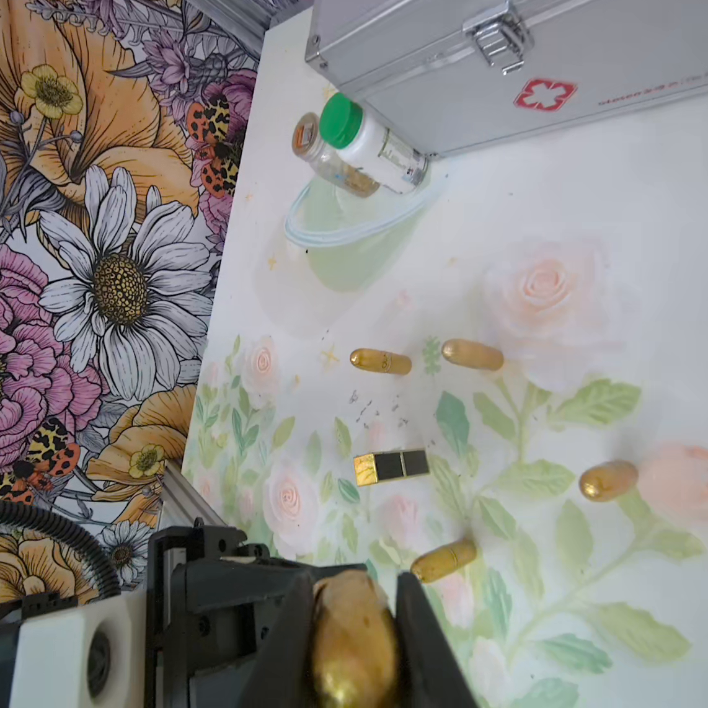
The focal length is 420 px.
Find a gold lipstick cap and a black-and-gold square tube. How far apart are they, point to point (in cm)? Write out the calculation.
Gold lipstick cap: at (351, 632), depth: about 7.5 cm
Black-and-gold square tube: at (389, 467), depth: about 34.7 cm
Gap in the image plane: about 5.2 cm
Depth gap = 34.7 - 7.5 = 27.2 cm
Distance = sqrt(gap in the image plane^2 + depth gap^2) = sqrt(5.2^2 + 27.2^2) = 27.7 cm
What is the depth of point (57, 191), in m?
0.581
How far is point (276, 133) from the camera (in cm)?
62.1
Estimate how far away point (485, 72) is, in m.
0.279
